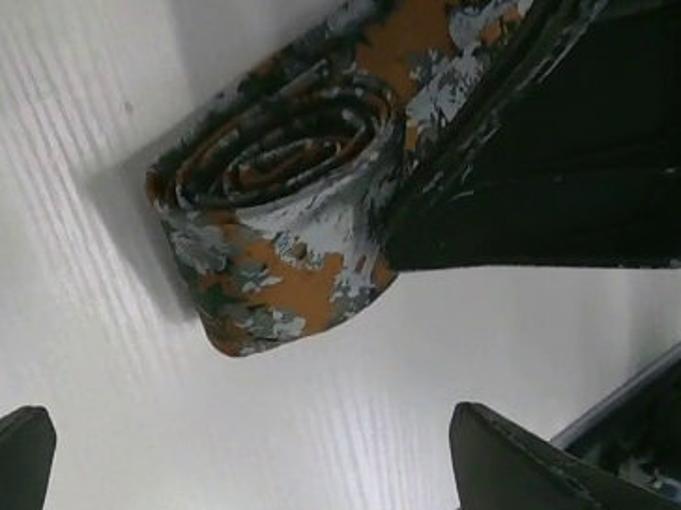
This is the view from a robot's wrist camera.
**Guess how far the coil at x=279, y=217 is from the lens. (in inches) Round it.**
around 8 in

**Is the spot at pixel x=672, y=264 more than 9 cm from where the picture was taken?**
yes

